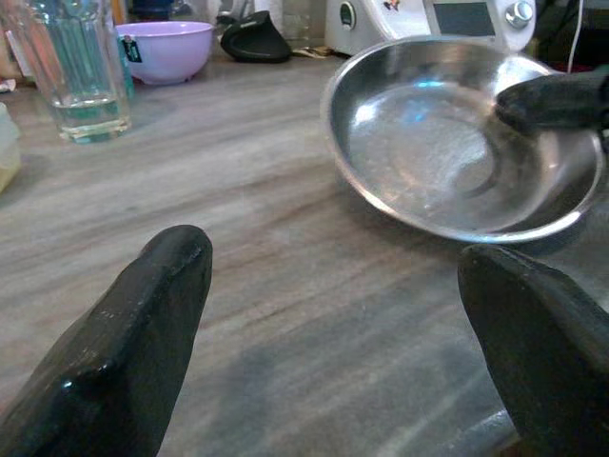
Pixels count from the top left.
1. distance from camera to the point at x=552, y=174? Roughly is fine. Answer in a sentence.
Looking through the camera, the point at x=552, y=174 is about 22 cm away.
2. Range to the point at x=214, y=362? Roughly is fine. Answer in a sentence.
The depth of the point at x=214, y=362 is 13 cm.
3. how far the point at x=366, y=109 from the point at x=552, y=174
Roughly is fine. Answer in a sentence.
The distance of the point at x=366, y=109 from the point at x=552, y=174 is about 11 cm.
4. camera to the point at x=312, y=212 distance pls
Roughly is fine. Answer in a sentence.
Seen from the camera, the point at x=312, y=212 lies at a depth of 21 cm.
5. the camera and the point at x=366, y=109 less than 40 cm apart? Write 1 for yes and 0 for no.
1
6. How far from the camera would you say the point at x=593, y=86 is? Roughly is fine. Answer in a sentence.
The distance between the lens and the point at x=593, y=86 is 20 cm.
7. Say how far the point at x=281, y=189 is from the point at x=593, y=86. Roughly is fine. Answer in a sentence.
The distance separating the point at x=281, y=189 and the point at x=593, y=86 is roughly 18 cm.
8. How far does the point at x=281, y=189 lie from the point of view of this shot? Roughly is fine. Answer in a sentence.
The distance between the lens and the point at x=281, y=189 is 24 cm.
